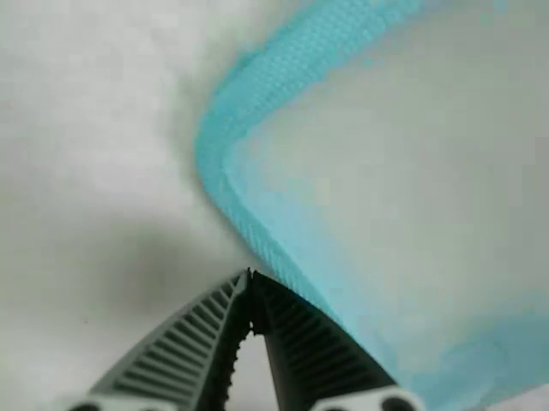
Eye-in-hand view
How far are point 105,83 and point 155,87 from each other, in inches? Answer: The distance is about 0.6 in.
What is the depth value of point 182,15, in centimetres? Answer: Looks like 12.1 cm.
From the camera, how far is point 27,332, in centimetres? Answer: I'd estimate 16.4 cm.
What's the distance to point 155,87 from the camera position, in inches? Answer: I'd say 5.1 in.
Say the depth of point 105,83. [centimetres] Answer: Its depth is about 12.7 cm.
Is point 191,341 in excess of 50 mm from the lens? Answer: Yes.
